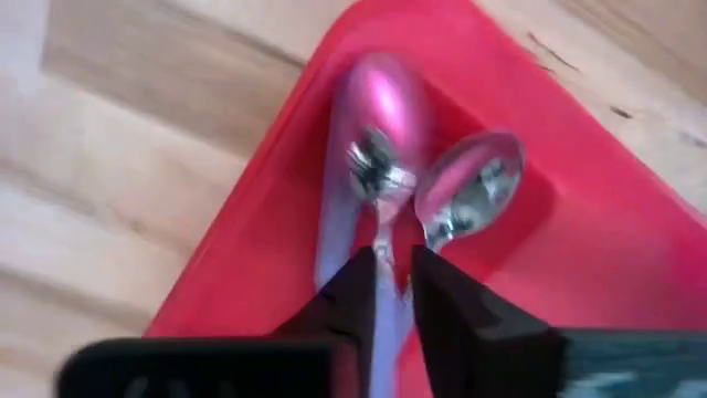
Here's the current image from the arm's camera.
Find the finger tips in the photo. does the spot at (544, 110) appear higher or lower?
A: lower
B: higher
B
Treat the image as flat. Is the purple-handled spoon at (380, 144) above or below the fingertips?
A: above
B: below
A
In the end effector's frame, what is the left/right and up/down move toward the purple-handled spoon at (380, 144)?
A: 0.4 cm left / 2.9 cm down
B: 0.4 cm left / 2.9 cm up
B
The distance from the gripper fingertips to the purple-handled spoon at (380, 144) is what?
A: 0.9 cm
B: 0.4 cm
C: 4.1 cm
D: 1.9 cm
C
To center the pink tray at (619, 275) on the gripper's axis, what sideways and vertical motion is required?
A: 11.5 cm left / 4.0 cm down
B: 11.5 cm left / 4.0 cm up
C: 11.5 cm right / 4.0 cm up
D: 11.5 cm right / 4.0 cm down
D
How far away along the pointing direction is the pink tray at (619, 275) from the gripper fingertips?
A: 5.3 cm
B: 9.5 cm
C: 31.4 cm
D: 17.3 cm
A
